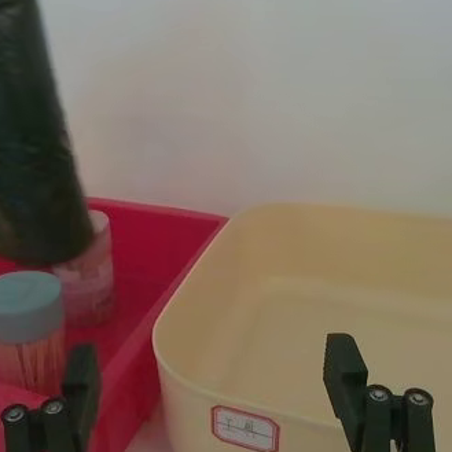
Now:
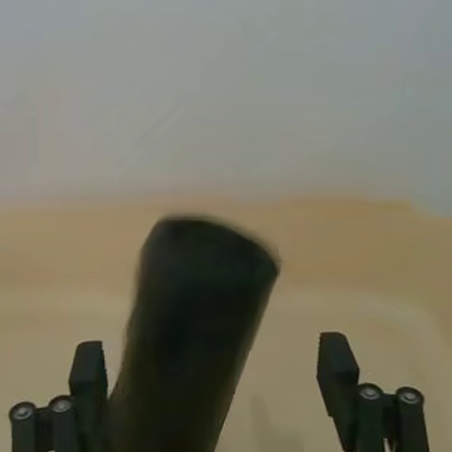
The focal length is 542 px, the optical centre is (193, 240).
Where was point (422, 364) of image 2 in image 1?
out of view
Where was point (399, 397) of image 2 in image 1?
on the gripper
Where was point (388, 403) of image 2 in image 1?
on the gripper
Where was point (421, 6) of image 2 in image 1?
out of view
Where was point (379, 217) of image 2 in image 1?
out of view
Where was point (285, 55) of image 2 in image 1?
out of view
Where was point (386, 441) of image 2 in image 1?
on the gripper
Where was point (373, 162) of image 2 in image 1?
out of view
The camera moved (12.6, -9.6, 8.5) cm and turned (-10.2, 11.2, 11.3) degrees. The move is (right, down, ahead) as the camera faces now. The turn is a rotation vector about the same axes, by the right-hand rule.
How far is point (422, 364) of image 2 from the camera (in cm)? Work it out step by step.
In image 1: out of view, so can't triangulate
Estimated depth ≈ 33.0 cm
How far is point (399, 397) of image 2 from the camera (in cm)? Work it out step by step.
In image 1: it moves with the camera, so can't triangulate
Estimated depth ≈ 14.9 cm
